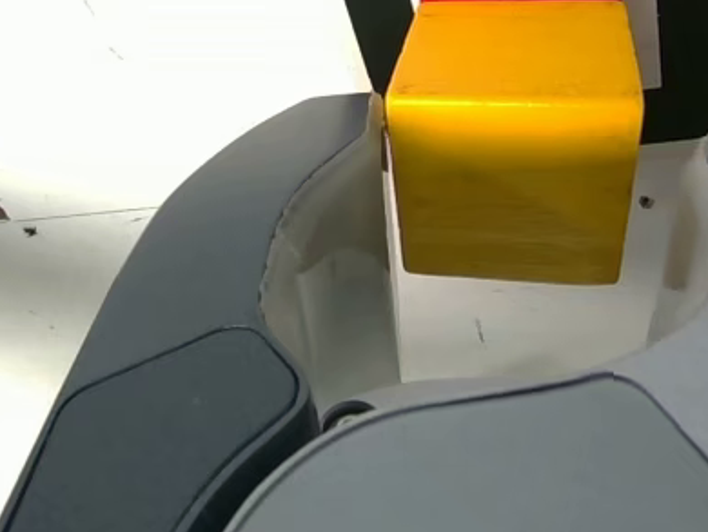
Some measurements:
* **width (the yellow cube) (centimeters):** 3.9
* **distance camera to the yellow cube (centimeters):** 11.2
